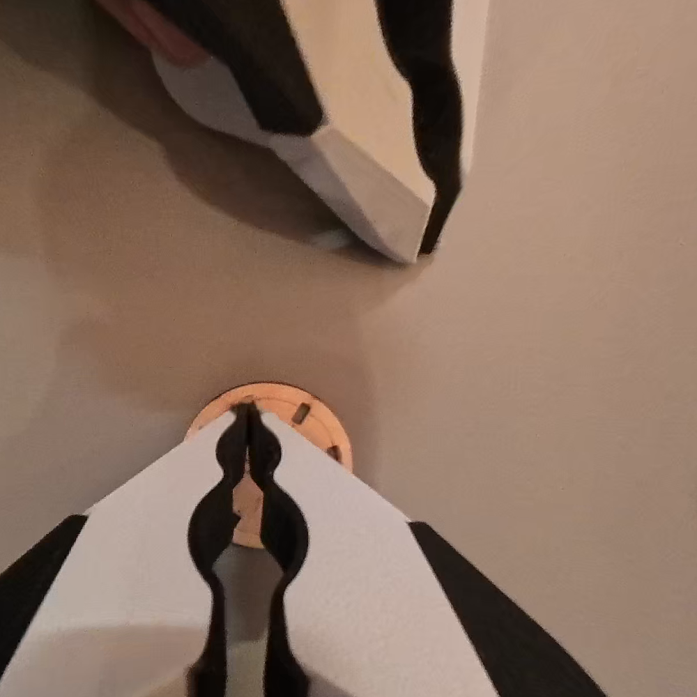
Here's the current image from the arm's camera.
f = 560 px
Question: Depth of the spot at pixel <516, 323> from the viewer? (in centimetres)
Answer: Depth: 18 cm.

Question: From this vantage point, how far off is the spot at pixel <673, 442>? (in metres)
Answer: About 0.19 m.

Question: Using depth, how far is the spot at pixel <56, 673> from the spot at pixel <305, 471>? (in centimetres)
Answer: It's about 6 cm.

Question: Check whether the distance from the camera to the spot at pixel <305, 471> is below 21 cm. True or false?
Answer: true

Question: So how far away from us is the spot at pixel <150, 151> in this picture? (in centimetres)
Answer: 16 cm from the camera.

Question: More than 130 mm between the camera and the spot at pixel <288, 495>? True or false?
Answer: false

